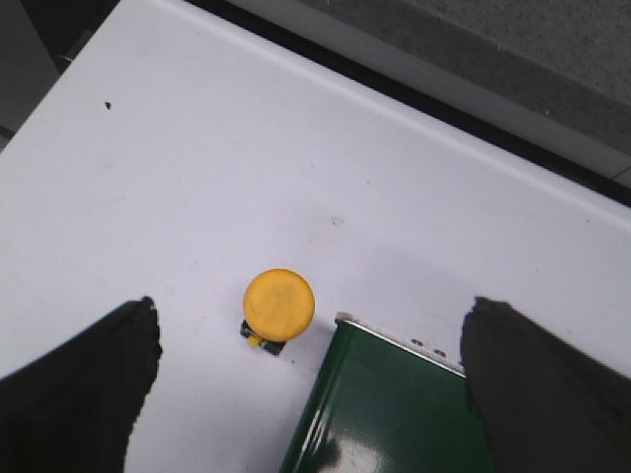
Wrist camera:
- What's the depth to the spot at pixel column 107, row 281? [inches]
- 13.0 inches.
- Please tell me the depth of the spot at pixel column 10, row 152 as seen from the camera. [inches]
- 13.7 inches.
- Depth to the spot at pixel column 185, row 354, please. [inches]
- 12.7 inches.
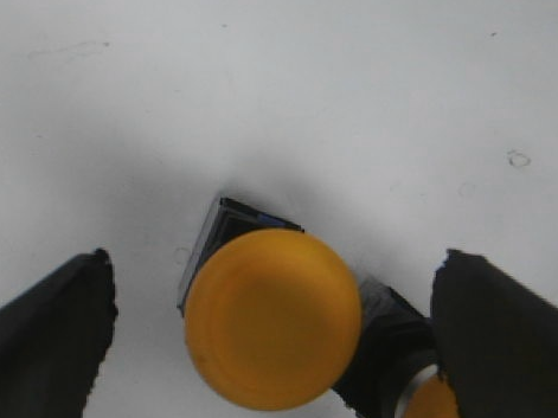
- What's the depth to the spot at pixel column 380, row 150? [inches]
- 8.2 inches.
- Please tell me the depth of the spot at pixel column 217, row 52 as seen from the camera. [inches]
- 7.6 inches.
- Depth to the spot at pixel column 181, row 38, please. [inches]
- 7.5 inches.
